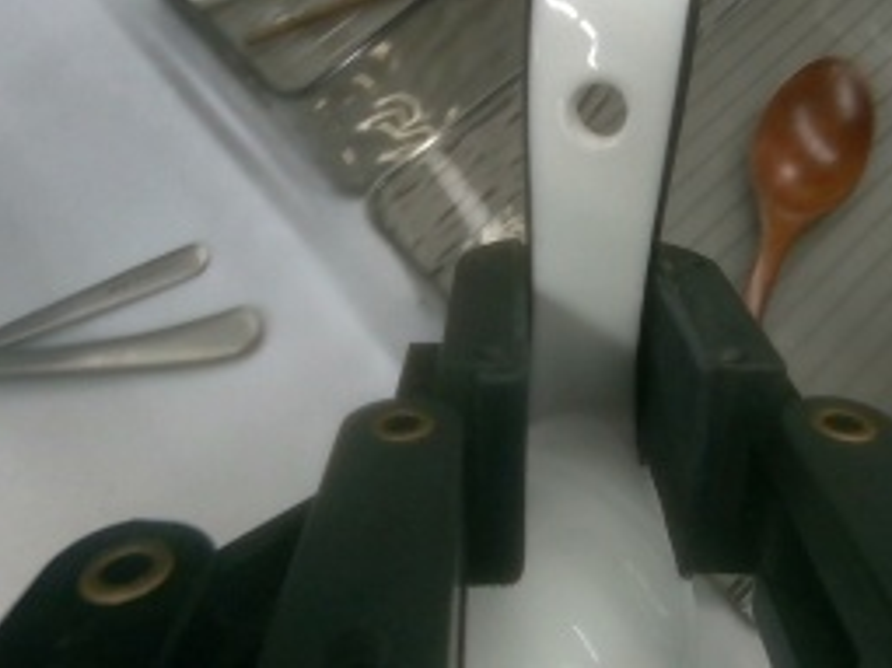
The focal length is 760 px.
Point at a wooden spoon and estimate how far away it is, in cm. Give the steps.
Pixel: (816, 131)
Opposite edges: (754, 165), (835, 206)
Size in pixels = sqrt((835 - 754)**2 + (206 - 165)**2) = 91 px
Physical size ~ 3.2 cm
Distance from the camera = focal length * physical size / size in pixels = 760 * 3.2 / 91 = 26.7 cm
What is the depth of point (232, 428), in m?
0.269
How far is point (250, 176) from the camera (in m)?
0.305
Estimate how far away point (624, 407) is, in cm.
8.5
